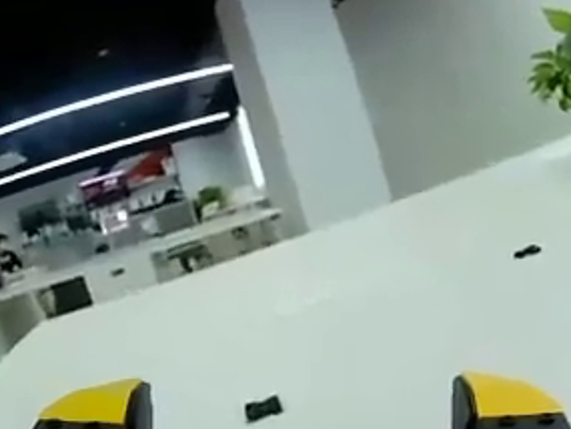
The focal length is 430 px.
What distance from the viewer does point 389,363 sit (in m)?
0.324

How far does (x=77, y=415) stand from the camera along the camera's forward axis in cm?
8.5

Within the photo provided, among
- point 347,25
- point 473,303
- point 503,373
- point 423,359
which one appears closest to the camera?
point 503,373

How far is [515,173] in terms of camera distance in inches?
40.51

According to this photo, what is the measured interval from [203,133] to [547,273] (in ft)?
14.366

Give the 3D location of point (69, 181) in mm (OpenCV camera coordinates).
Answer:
(-2385, -334, 4239)

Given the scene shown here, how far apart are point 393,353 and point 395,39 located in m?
3.246

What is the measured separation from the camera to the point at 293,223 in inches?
118.65

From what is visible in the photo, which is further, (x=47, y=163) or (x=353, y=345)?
(x=47, y=163)

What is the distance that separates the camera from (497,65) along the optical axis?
7.604 feet

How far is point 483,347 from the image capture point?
29.1cm

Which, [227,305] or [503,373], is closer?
[503,373]

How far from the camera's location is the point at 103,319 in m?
0.802

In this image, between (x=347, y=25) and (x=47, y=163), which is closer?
(x=347, y=25)

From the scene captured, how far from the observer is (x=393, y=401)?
268mm

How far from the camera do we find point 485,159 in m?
2.649

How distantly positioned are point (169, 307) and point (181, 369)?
1.113 feet

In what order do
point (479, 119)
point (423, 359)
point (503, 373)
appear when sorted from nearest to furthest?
point (503, 373) → point (423, 359) → point (479, 119)

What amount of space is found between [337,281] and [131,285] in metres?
1.859

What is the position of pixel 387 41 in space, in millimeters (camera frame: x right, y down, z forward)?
(839, -1409, 3197)

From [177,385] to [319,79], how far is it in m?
2.683

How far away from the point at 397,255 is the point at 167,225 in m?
3.831

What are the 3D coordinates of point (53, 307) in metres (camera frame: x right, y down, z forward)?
(-1.782, 0.740, 2.865)
